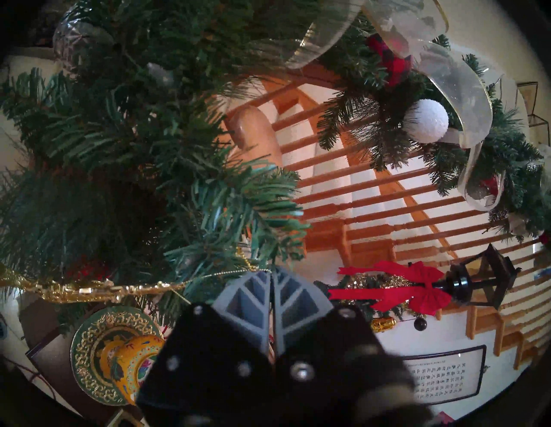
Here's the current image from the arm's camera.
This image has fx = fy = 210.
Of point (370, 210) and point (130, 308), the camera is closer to point (130, 308).
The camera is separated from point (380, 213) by 33.0 inches.
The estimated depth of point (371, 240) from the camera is 37.5 inches.
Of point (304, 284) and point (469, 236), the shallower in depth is point (304, 284).
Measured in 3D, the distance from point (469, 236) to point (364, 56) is 41.3 inches.
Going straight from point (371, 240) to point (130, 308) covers 37.6 inches.
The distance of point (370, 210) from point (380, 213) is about 1.7 inches.
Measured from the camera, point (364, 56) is 8.4 inches away.
